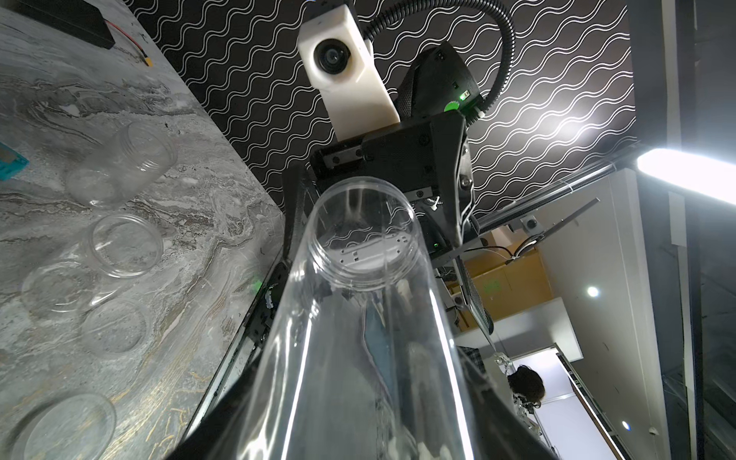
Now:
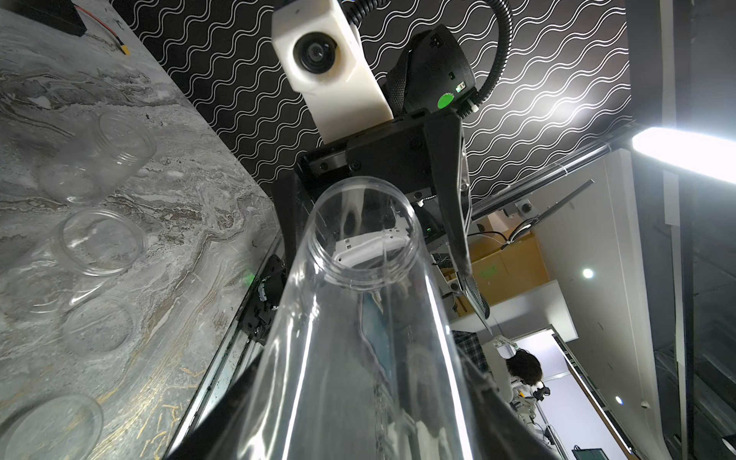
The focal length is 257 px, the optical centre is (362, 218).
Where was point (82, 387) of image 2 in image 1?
[97, 386]
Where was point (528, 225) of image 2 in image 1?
[533, 242]
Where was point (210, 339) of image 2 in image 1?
[218, 345]
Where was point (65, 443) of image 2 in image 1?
[79, 442]
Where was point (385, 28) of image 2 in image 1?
[396, 47]
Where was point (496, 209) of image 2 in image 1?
[501, 224]
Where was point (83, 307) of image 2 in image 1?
[101, 307]
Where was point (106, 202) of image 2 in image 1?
[126, 207]
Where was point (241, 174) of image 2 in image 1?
[251, 183]
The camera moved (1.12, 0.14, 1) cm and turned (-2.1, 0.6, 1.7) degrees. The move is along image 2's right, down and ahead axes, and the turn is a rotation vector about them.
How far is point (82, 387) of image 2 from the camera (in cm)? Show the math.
Match in image 1: (97, 386)
Lens distortion: small, but non-square pixels can throw off triangulation
Estimated depth ≈ 27.3 cm
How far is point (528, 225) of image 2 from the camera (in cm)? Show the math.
Match in image 1: (533, 242)
Lens distortion: small
With the camera's turn undone = (533, 242) rotated by (2.1, -0.6, -1.7) degrees = (529, 227)
Disparity in y = 227 - 225 = 2 px, too small to triangulate
Estimated depth ≈ 63.1 cm
